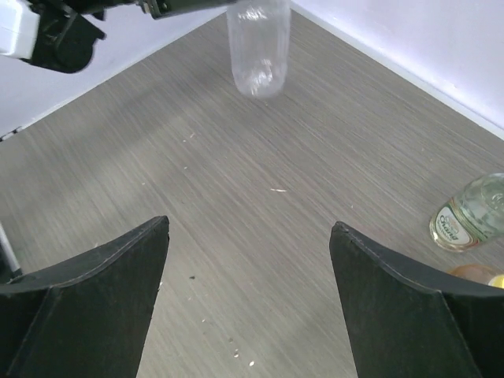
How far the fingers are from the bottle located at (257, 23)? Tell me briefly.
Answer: From the end effector fingertips to the bottle located at (257, 23) it is 9 inches.
